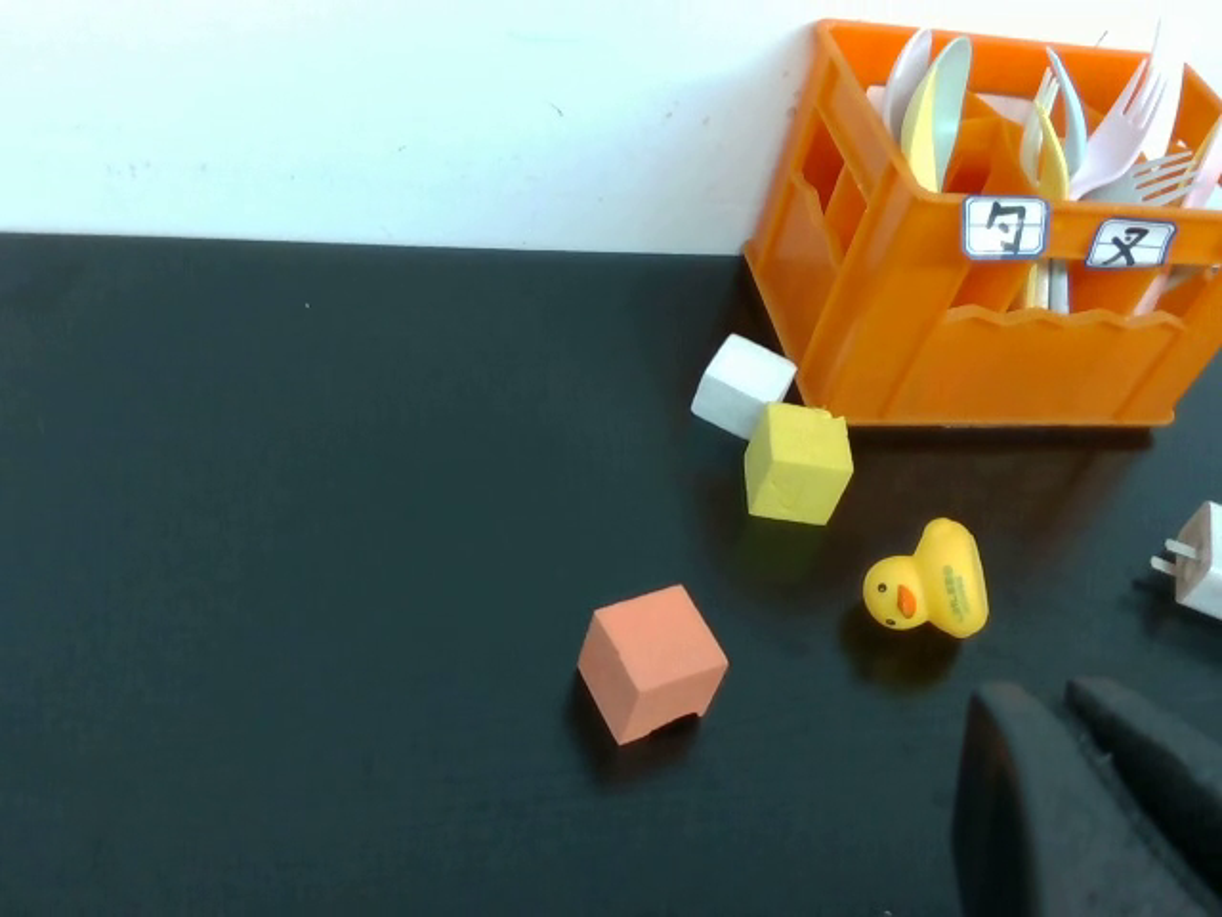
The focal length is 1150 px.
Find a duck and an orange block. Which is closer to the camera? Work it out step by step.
Duck: at (930, 583), depth ~ 48.0 cm
Orange block: at (652, 663), depth ~ 41.2 cm
Comparison: 41.2 < 48.0
Closer to the camera: orange block
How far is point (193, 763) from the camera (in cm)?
39.2
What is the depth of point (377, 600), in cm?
45.4
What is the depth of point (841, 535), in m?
0.532
